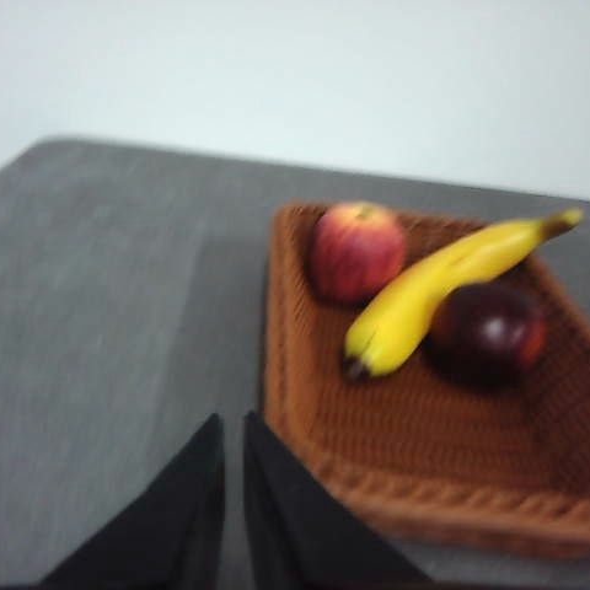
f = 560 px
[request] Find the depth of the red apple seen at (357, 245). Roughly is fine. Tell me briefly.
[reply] About 383 millimetres from the camera.
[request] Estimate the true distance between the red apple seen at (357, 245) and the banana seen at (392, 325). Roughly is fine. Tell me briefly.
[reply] 67 millimetres or so.
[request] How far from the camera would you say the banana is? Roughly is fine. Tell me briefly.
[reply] Roughly 345 millimetres from the viewpoint.
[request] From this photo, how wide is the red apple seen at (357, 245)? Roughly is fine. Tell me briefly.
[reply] The red apple seen at (357, 245): about 67 millimetres.
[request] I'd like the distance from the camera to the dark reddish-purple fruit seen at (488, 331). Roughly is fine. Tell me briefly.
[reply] Depth: 326 millimetres.
